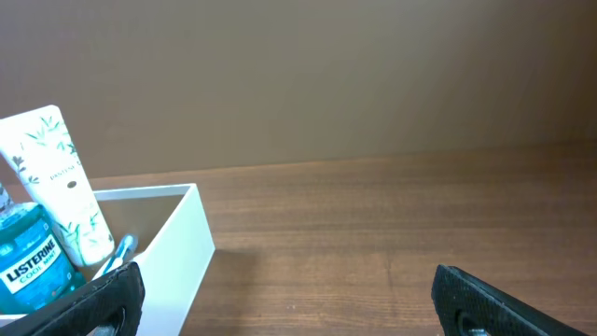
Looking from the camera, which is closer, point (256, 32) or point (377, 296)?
point (377, 296)

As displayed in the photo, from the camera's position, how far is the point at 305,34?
0.51m

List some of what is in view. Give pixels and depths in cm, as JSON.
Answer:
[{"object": "mouthwash bottle", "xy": [33, 264], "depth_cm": 28.2}, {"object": "tube", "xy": [51, 177], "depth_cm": 32.1}]

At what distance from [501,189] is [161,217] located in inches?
19.34

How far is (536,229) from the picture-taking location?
37.0 centimetres

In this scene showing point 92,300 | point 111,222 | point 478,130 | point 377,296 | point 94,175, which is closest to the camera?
point 92,300

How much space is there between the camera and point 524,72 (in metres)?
0.52

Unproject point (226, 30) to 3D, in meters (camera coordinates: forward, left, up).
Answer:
(0.519, 0.119, 0.235)

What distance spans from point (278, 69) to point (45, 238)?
1.351 ft

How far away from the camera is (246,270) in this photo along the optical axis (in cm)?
36.6

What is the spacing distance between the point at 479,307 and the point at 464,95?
0.56 m

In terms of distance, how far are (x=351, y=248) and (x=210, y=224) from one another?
0.713 feet

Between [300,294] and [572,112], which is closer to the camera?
[300,294]

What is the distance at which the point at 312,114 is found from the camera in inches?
22.87

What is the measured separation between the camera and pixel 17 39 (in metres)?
0.55

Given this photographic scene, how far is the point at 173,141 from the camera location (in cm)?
63.0

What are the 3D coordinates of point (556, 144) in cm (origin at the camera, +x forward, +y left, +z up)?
(57.3, -49.9, 4.3)

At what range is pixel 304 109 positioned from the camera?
578 mm
